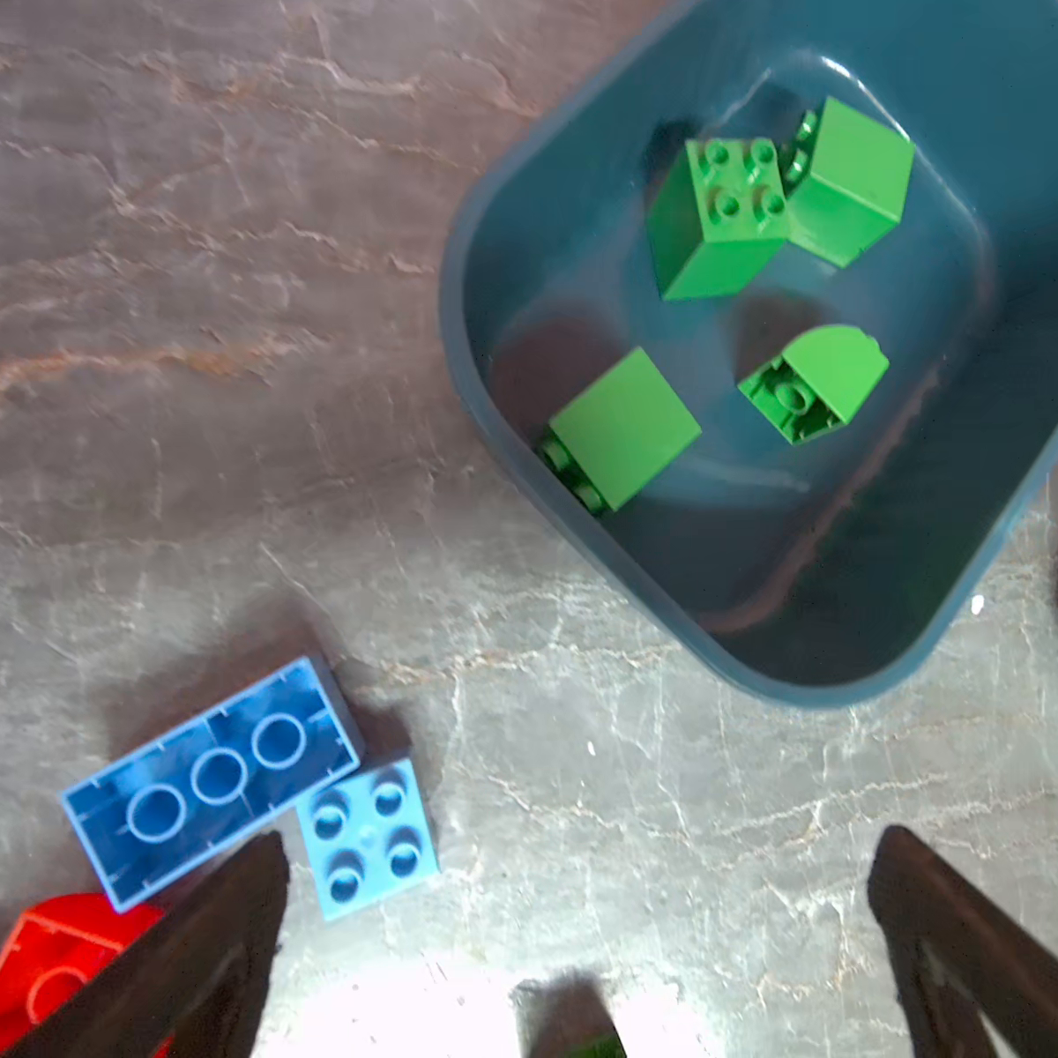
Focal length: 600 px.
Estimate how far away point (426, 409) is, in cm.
20.2
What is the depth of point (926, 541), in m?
0.19
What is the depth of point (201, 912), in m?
0.07
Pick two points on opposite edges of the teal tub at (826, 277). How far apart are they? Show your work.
Real span ~ 16.5 cm
Edge pixels: (600, 70), (1046, 478)
Span in the image = sqrt((1046 - 600)**2 + (478 - 70)**2) = 604 px
